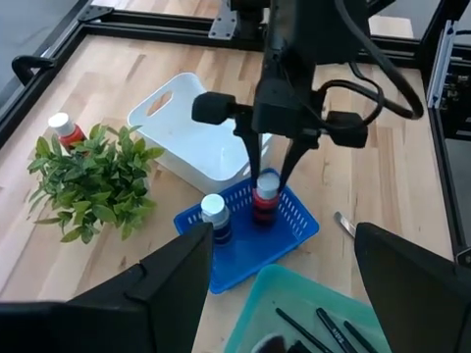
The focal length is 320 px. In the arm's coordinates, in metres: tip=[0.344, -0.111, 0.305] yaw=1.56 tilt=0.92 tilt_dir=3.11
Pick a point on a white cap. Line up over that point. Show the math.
White cap: at (268, 182)
Going straight down, the gripper lands at: (259, 340)
Error right in the picture ≈ 0.008 m
Error up in the picture ≈ 0.158 m
Picture right, in the arm's axes = (cos(yaw), sin(yaw)) = (cos(1.56), sin(1.56)) = (0.011, 1.000)
Picture up, in the arm's axes = (-sin(yaw), cos(yaw)) = (-1.000, 0.011)
Move = error right · picture right + error up · picture up = 0.008 · (0.011, 1.000) + 0.158 · (-1.000, 0.011) = (-0.158, 0.010) m
New position = tip + move = (0.344, -0.111) + (-0.158, 0.010) = (0.186, -0.101) m
Length of the move = √((-0.158)² + 0.010²) = 0.158 m
Lined up before moving (within 0.02 m)? 0.158 ≥ 0.02, so no
